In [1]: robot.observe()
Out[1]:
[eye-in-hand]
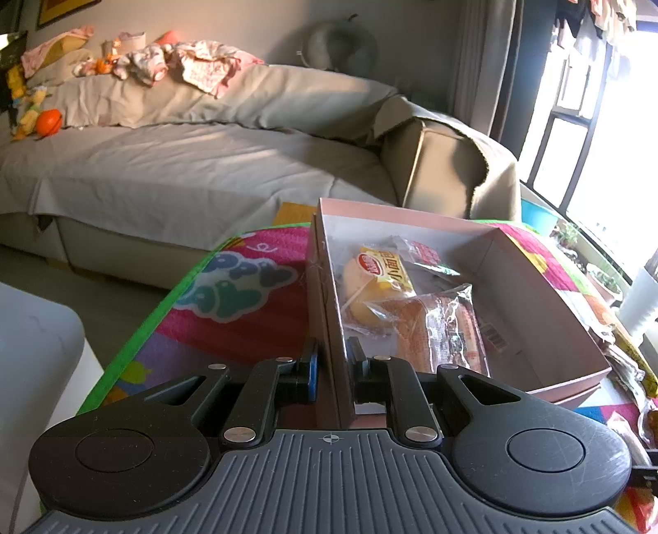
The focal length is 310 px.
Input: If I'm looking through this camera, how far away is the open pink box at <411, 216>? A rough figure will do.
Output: roughly 27 centimeters
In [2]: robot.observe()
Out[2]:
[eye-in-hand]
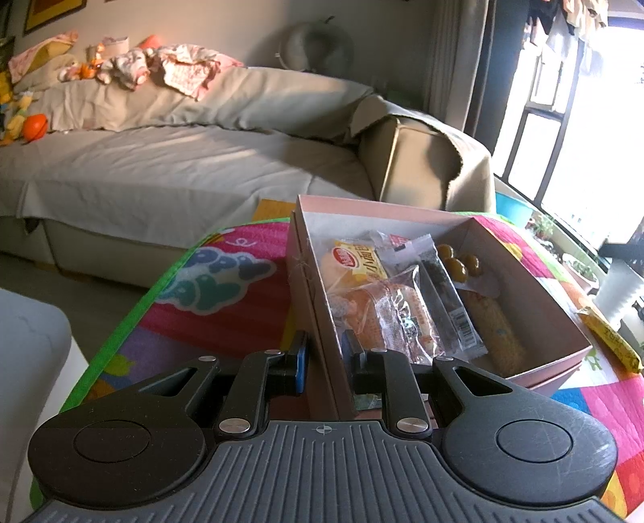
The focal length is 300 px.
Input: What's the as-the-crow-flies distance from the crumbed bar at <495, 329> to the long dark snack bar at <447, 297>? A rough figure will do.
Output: roughly 6 centimeters
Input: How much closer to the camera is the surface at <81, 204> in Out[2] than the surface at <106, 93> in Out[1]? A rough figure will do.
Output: 34 centimeters
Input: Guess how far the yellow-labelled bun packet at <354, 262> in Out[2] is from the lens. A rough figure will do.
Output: roughly 23 centimeters
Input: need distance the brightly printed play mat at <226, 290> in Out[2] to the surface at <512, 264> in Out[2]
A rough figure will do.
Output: roughly 25 centimeters
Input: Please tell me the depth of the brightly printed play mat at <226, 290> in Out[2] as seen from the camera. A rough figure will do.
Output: roughly 23 centimeters
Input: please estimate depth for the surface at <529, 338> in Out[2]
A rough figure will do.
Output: roughly 19 centimeters
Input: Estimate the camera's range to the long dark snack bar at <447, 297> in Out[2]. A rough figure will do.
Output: roughly 21 centimeters
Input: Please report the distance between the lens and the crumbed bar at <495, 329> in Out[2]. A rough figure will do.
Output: roughly 21 centimeters
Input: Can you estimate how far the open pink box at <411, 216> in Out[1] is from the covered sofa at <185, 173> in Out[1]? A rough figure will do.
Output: roughly 60 centimeters
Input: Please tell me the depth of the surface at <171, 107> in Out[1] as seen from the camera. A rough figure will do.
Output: roughly 105 centimeters
